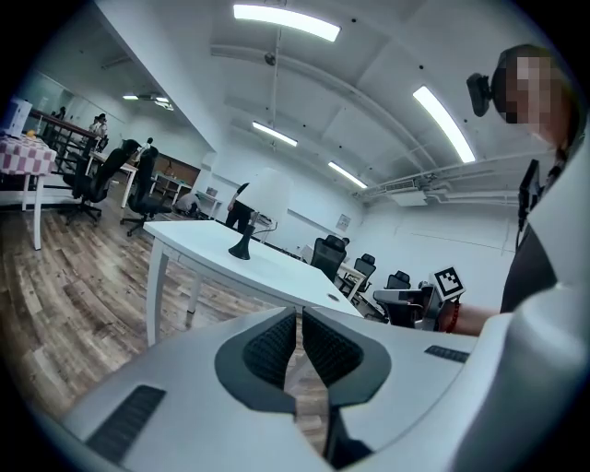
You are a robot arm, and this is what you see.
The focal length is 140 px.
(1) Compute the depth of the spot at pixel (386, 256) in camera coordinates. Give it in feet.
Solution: Estimated at 11.2 ft.
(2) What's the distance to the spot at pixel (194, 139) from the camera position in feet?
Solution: The camera is 11.7 ft from the spot at pixel (194, 139).
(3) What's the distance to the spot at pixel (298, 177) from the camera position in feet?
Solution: The spot at pixel (298, 177) sits about 15.1 ft away.
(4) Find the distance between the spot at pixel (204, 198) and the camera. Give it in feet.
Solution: Around 13.4 ft.
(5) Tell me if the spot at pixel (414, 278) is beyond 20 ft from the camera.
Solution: no
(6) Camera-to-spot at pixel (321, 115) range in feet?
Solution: It's about 8.3 ft away.
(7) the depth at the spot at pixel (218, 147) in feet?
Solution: About 12.5 ft from the camera.
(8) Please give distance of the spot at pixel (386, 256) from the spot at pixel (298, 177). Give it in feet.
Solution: I get 12.3 ft.
